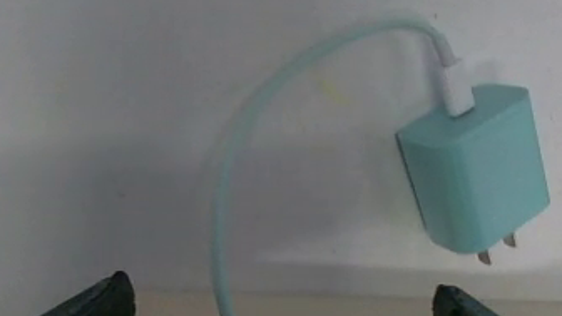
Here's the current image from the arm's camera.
### Suppose another picture is butted against this photo's right edge. Is the plug nearer that shared border than the opposite edge?
yes

### Coming at the plug from the side nearest the gripper: is that from the right or left in the image?
left

